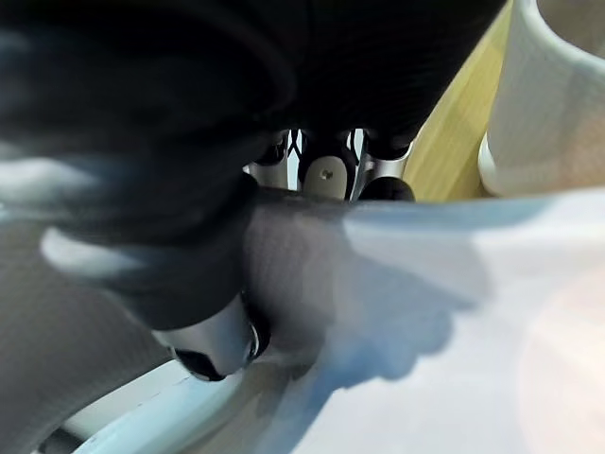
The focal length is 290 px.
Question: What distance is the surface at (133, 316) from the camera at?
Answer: 6 cm.

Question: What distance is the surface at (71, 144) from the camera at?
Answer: 4 cm.

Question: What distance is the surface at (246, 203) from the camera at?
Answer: 6 cm.

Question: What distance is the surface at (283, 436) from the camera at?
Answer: 7 cm.

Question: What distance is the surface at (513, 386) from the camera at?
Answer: 7 cm.

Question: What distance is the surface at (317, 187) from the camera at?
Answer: 11 cm.

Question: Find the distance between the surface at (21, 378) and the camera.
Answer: 6 cm.

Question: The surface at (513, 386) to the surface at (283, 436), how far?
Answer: 6 cm.

